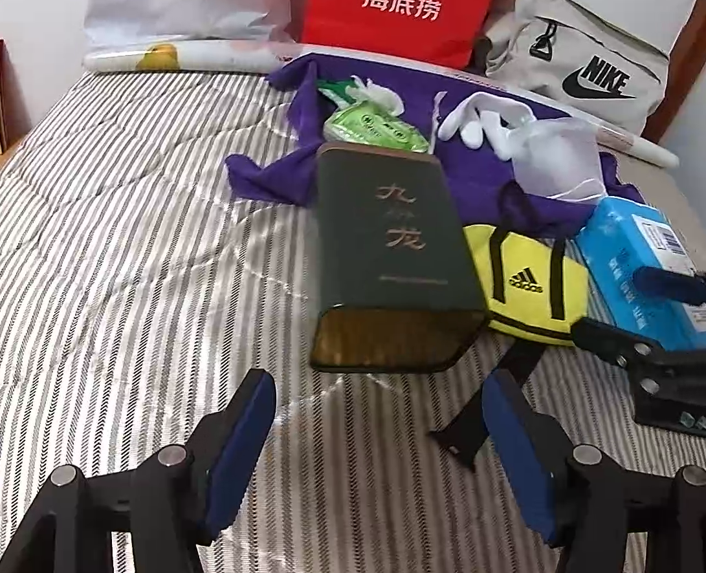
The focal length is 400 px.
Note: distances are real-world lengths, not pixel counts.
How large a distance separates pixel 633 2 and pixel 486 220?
641 millimetres

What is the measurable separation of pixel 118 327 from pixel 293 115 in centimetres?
22.9

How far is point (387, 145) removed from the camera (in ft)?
0.924

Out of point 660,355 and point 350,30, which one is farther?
point 350,30

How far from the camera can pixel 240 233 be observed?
0.830 feet

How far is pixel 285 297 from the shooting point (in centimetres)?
23.1

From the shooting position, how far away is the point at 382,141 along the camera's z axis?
28.3 centimetres

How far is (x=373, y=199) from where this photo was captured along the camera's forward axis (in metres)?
0.199

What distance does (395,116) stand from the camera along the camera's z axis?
0.298 meters

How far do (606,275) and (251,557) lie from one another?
0.313m

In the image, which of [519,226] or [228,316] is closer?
[228,316]

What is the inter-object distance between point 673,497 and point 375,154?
0.219 metres

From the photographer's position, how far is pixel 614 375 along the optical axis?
0.237 meters

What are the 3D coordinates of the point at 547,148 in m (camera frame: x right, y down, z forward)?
(0.182, -0.131, 0.328)

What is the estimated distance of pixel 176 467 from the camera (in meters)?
0.072

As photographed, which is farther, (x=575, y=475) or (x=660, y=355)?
(x=660, y=355)

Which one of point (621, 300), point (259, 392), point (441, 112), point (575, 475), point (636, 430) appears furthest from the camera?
point (441, 112)

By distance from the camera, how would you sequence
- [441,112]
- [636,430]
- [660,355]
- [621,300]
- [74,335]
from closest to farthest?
1. [660,355]
2. [74,335]
3. [636,430]
4. [621,300]
5. [441,112]

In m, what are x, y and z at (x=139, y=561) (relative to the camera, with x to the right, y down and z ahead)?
(-0.037, 0.046, 0.048)

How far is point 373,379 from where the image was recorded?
0.209 metres

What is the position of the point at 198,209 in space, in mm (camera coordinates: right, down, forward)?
(-108, -53, 260)

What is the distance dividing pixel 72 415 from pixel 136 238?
122mm

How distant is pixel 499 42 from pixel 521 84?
69 mm
